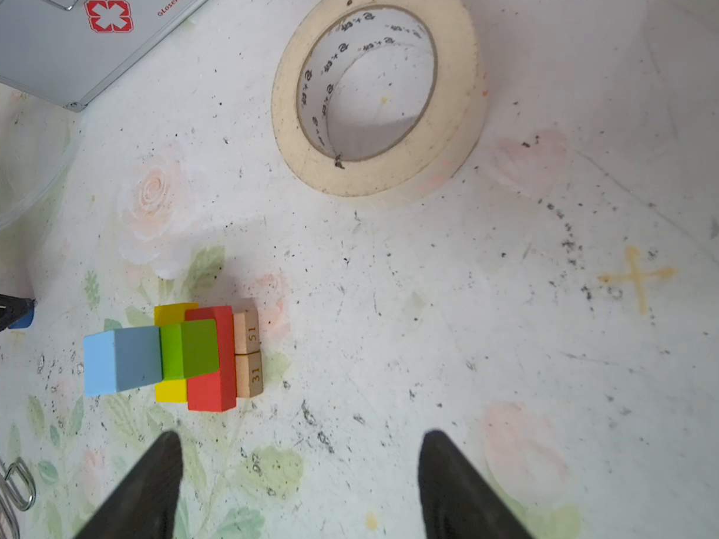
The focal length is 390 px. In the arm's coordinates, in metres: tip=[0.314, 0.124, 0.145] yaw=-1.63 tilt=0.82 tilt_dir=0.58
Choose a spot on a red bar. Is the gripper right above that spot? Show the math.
Red bar: at (211, 391)
Going straight down, the gripper lands at: (435, 366)
Gap right in the image: about -0.130 m
Gap up in the image: about -0.020 m
Image right, in the arm's axes = (cos(yaw), sin(yaw)) = (cos(-1.63), sin(-1.63)) = (-0.059, -0.998)
Image up, in the arm's axes = (-sin(yaw), cos(yaw)) = (0.998, -0.059)
Move = gap right * image right + gap up * image up = -0.130 * (-0.059, -0.998) + (-0.020) * (0.998, -0.059) = (-0.012, 0.131) m
Target = tip + move = (0.314, 0.124) + (-0.012, 0.131) = (0.302, 0.255) m
Length of the move = sqrt((-0.012)^2 + 0.131^2) = 0.132 m
Lined up (within 0.02 m)? 0.132 >= 0.02, so no
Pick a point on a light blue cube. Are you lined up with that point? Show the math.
Light blue cube: at (121, 352)
Going straight down, the gripper lands at: (435, 366)
Gap right in the image: about -0.141 m
Gap up in the image: about 0.008 m
Image right, in the arm's axes = (cos(yaw), sin(yaw)) = (cos(-1.63), sin(-1.63)) = (-0.059, -0.998)
Image up, in the arm's axes = (-sin(yaw), cos(yaw)) = (0.998, -0.059)
Move = gap right * image right + gap up * image up = -0.141 * (-0.059, -0.998) + 0.008 * (0.998, -0.059) = (0.016, 0.140) m
Target = tip + move = (0.314, 0.124) + (0.016, 0.140) = (0.330, 0.264) m
Length of the move = sqrt(0.016^2 + 0.140^2) = 0.141 m
Lined up (within 0.02 m)? 0.141 >= 0.02, so no
